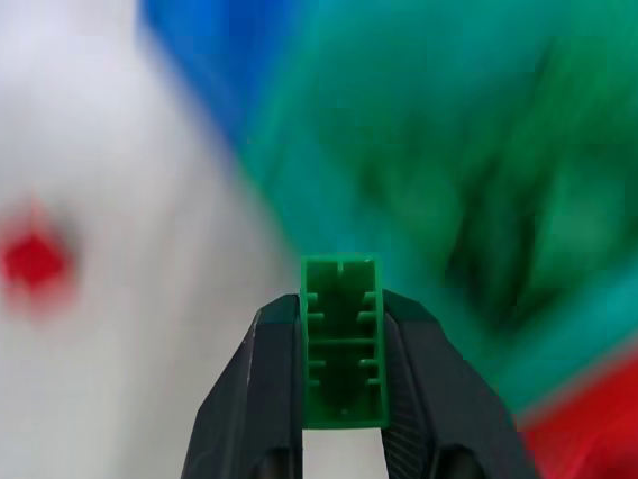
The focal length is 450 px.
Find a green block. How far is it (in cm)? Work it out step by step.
Location: (343, 343)
Opposite edges: (342, 256), (345, 428)
Apparent size = √((345 - 342)² + (428 - 256)²) = 172 px
Actual size ≈ 3.4 cm
Depth = focal length · actual size / apparent size = 450 · 3.4 / 172 = 8.9 cm
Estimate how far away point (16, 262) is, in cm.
19.0
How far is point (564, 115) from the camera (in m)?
0.178
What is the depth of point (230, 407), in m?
0.063
